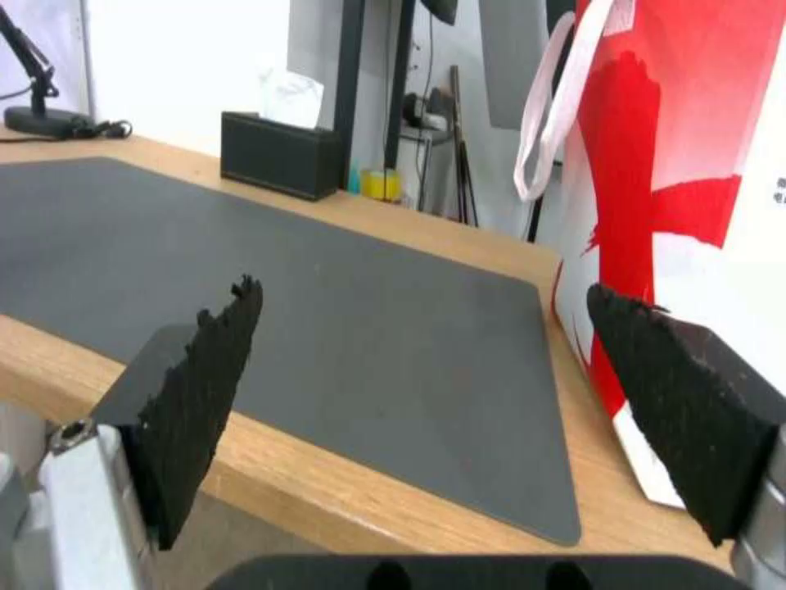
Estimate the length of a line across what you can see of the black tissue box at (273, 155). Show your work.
True size ≈ 23.6 cm
Edge pixels: (221, 144), (339, 169)
Apparent size = √((339 − 221)² + (169 − 144)²) = 121 px
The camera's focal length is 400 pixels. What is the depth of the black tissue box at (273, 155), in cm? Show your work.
Depth = focal length × true size ÷ apparent size = 400 × 23.6 ÷ 121 = 78.0 cm
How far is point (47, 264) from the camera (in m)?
0.388
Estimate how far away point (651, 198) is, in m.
0.256
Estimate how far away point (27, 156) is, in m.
0.670
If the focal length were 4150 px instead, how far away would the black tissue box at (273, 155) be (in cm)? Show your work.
Depth = focal length × true size ÷ apparent size = 4150 × 23.6 ÷ 121 = 809.4 cm
